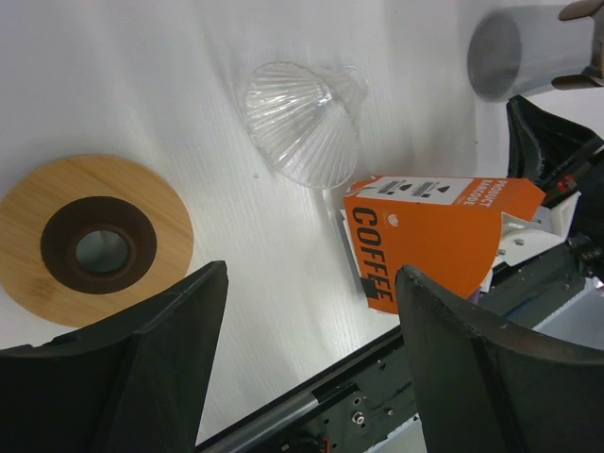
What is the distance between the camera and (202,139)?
0.269m

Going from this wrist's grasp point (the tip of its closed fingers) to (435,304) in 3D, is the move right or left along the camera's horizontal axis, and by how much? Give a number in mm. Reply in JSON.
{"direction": "right", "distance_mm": 35}

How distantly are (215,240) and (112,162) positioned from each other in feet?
0.308

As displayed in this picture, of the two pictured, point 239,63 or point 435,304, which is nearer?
point 435,304

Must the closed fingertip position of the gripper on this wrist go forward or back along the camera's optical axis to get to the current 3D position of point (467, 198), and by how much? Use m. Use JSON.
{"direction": "forward", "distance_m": 0.098}

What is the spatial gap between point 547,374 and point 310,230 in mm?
283

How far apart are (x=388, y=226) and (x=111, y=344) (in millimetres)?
249

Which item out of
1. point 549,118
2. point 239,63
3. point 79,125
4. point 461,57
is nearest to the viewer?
point 79,125

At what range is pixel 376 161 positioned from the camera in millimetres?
347

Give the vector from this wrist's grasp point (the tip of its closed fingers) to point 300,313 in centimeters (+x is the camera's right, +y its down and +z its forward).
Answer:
(-0.7, 6.4, 20.4)

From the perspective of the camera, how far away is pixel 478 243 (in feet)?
0.808

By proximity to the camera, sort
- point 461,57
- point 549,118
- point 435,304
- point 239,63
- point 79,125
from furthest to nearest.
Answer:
point 461,57, point 549,118, point 239,63, point 79,125, point 435,304

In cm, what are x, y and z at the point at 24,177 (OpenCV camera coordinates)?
(-16.8, -2.9, 21.6)

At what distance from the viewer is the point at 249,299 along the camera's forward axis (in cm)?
32.3

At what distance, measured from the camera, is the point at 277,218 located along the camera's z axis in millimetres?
315

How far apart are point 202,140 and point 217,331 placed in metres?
0.170

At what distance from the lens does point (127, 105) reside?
0.792ft

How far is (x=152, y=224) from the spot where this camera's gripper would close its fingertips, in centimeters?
15.5

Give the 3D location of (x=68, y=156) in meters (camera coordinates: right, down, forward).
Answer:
(-0.152, -0.045, 0.233)

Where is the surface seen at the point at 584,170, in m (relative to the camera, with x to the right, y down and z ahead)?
(0.215, -0.044, 0.282)

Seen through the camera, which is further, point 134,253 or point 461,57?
point 461,57

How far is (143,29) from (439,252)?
252 mm

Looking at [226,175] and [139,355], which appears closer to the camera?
[139,355]

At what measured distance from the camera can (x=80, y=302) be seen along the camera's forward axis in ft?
0.813

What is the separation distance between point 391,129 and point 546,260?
1.166ft

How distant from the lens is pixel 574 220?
0.295m

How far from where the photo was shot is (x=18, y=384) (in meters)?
0.049
